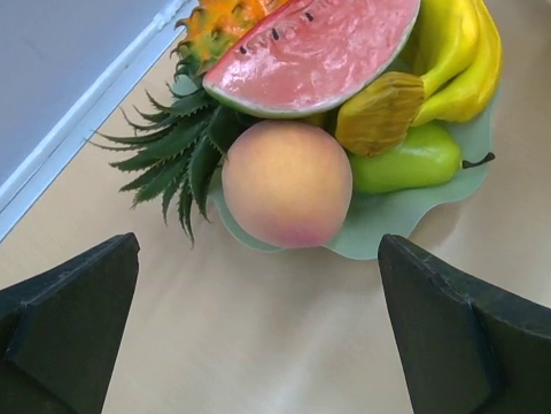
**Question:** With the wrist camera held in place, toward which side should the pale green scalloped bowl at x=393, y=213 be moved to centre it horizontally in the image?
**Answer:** Left.

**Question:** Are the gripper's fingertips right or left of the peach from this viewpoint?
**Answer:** Left.

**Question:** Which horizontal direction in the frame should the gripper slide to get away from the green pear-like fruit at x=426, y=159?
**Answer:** Left.

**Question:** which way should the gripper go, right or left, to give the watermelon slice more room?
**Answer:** Left.

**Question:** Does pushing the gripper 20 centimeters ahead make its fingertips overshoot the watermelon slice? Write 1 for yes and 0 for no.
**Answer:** 1

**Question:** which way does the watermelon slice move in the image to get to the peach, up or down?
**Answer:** Down.

